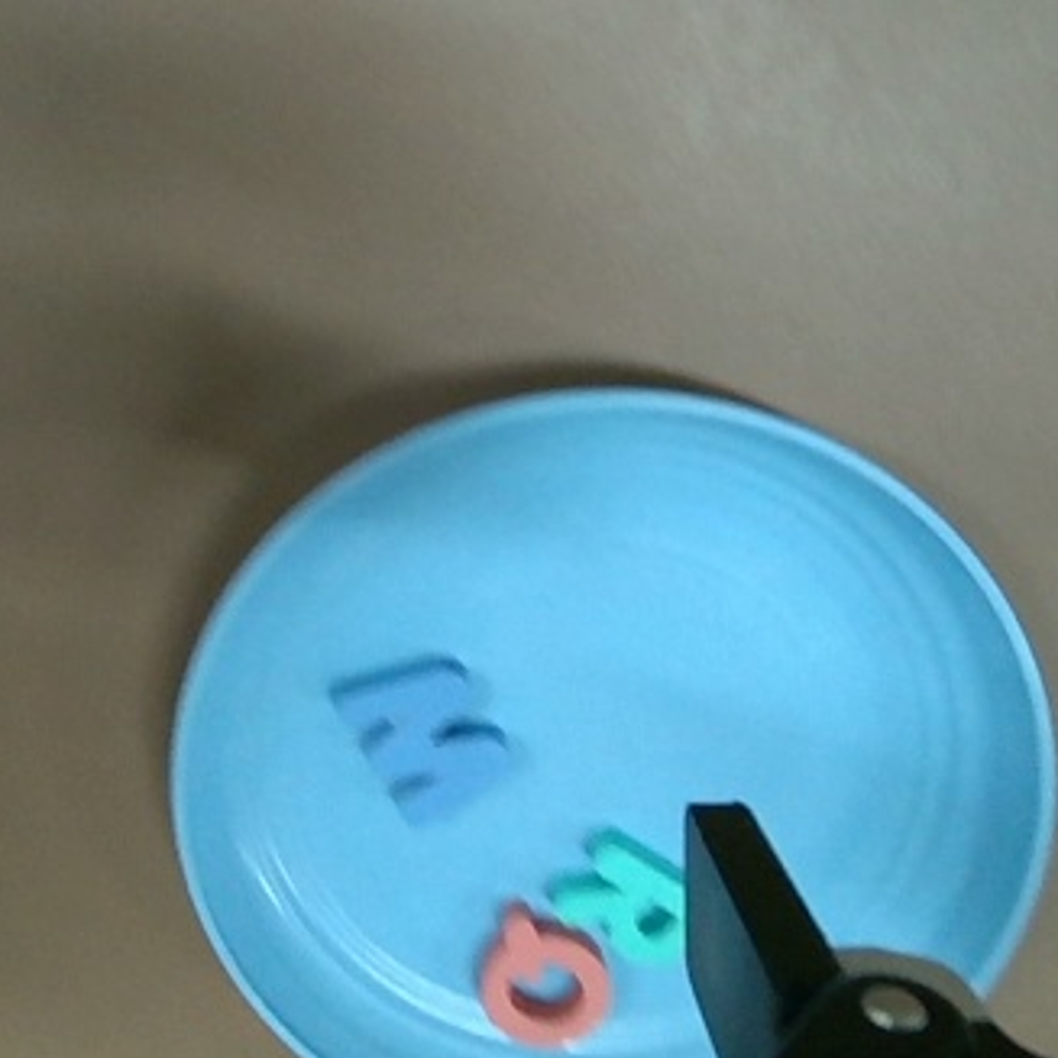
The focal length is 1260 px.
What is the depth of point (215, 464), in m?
0.290
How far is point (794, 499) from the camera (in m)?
0.278
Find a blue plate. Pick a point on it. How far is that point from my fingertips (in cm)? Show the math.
Where the fingertips would meet: at (319, 823), depth ≈ 16.4 cm
Blue plate: at (719, 558), depth ≈ 28.5 cm
Forward = object depth − fingertip depth = 28.5 − 16.4 = 12.1 cm
Right of the fingertips ≈ 8.3 cm
Down from the fingertips ≈ -1.6 cm
Straight-line distance = √(forward² + right² + down²) = √(12.1² + 8.3² + (-1.6)²) = 14.8 cm
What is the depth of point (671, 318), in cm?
27.7
